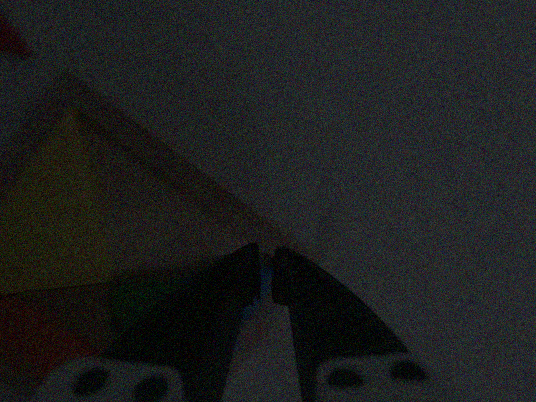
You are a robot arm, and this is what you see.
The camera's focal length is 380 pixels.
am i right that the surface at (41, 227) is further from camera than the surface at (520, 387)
no
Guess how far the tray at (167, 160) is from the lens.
Approximately 15.0 cm.
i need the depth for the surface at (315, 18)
Estimated at 14.9 cm.
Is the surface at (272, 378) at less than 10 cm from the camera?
no
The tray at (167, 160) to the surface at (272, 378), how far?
Straight line: 10.4 cm.
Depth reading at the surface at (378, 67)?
The camera is 15.2 cm from the surface at (378, 67).
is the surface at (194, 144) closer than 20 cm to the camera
yes
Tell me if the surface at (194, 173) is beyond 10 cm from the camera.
yes
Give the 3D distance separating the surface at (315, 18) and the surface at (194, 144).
It's about 6.9 cm.
